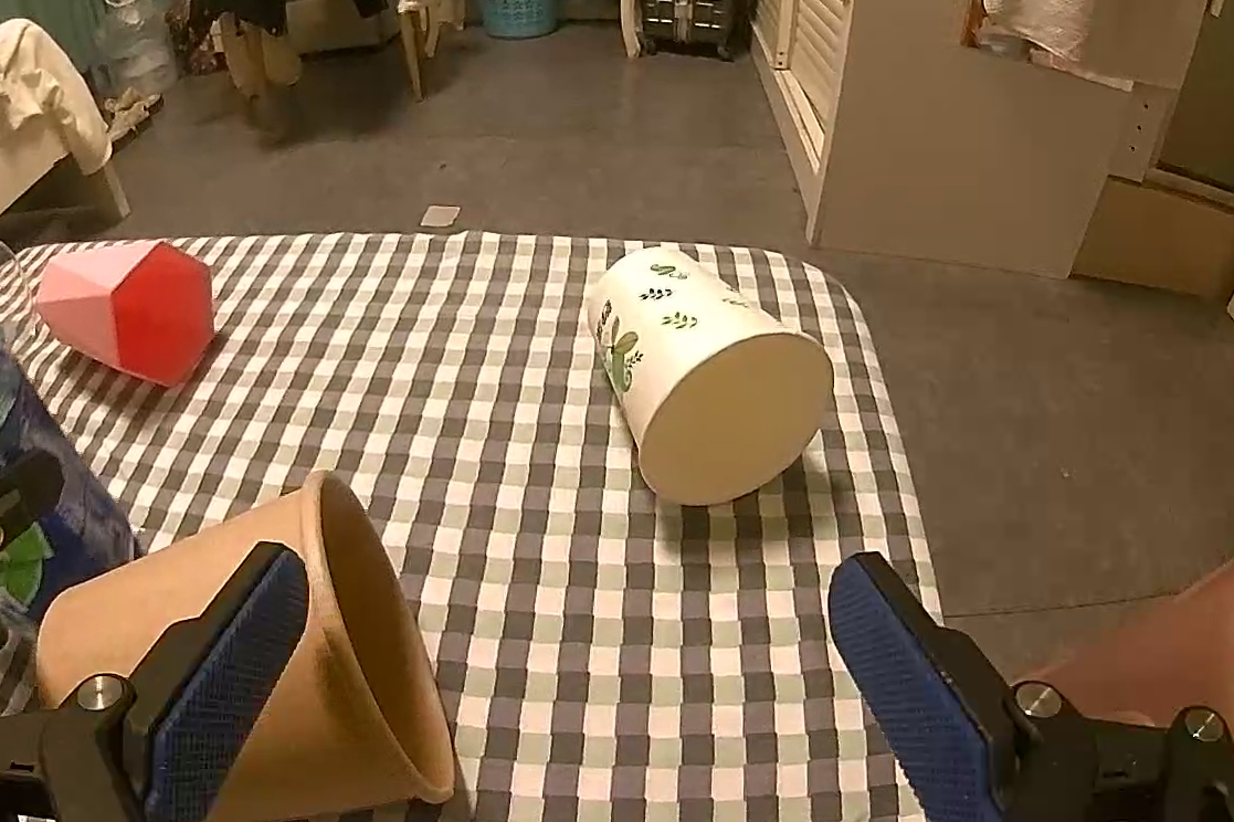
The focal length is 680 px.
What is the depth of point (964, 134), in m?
1.023
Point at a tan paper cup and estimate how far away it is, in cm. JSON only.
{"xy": [721, 390], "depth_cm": 20.5}
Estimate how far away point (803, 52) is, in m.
1.554
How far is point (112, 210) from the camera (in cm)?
143.9
